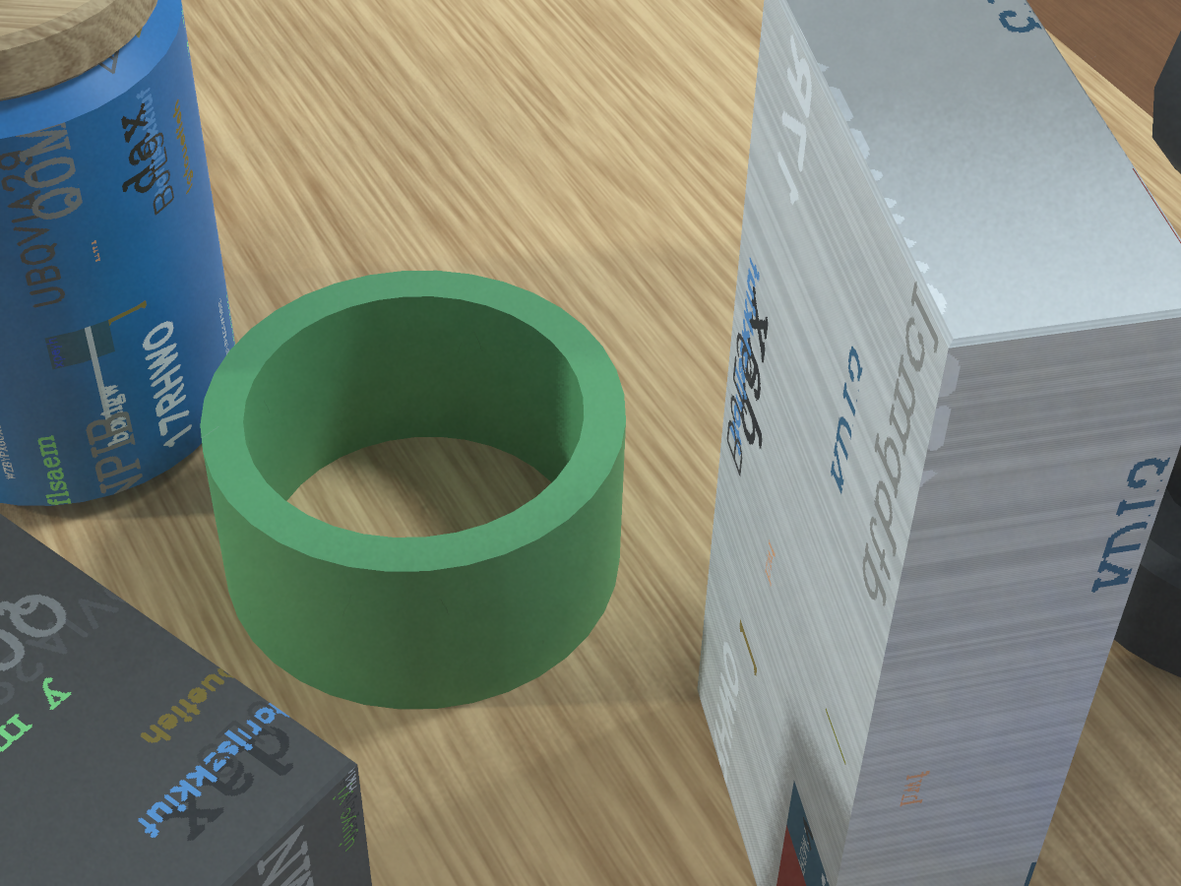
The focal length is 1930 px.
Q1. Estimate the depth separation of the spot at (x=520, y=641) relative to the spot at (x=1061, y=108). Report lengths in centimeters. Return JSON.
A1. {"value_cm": 14.8}

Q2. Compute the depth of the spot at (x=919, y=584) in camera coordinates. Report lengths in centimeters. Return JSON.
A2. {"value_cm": 27.9}

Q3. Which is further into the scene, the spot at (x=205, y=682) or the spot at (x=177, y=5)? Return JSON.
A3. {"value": "spot at (x=177, y=5)"}

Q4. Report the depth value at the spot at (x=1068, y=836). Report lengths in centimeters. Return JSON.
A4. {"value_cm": 41.4}

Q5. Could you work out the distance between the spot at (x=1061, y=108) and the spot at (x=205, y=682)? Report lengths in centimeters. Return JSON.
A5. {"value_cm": 15.1}

